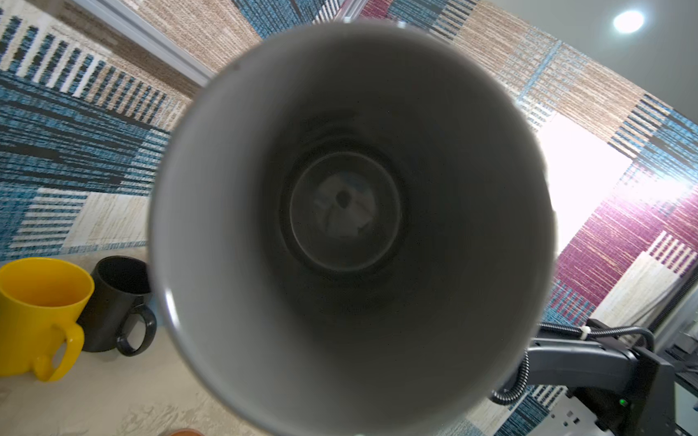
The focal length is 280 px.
Q: how far away is the surface at x=54, y=427 from the camera in this shot
In centimetres, please.
A: 30.2 centimeters
Q: camera distance: the surface at x=197, y=64 less than the surface at x=73, y=379? Return a boolean.
A: false
Q: From the camera, how far is the surface at x=222, y=41, in centimetres?
A: 51.4 centimeters
